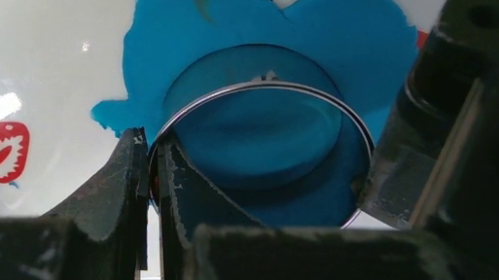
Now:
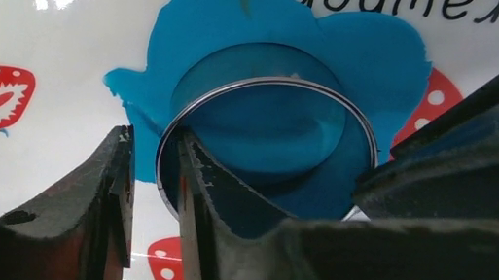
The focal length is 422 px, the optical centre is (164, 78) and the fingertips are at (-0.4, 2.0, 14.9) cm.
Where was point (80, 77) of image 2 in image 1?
[68, 117]
